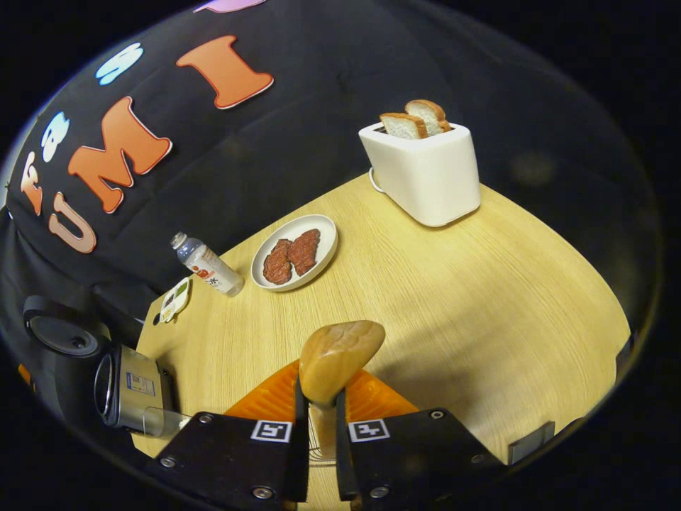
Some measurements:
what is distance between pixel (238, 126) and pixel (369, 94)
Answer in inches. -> About 13.6in, straight-line.
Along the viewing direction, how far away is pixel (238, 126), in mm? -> That's 430mm.
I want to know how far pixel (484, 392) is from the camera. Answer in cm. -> That's 15.2cm.
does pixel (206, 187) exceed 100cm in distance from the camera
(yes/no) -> No
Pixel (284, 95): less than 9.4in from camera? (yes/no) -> No
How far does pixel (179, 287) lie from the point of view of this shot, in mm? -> Looks like 608mm.
